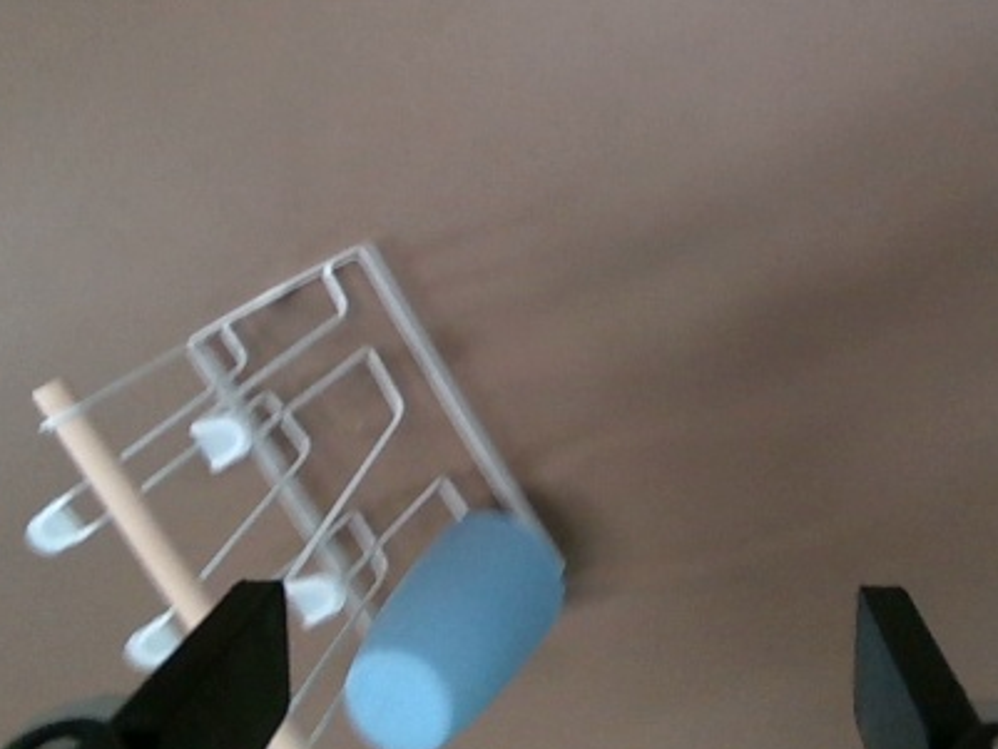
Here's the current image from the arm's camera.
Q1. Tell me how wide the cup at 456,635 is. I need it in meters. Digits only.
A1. 0.070

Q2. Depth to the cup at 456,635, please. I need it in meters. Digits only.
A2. 0.442

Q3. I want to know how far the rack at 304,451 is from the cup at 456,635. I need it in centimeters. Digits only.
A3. 18.0

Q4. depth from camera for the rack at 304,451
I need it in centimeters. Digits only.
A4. 57.0

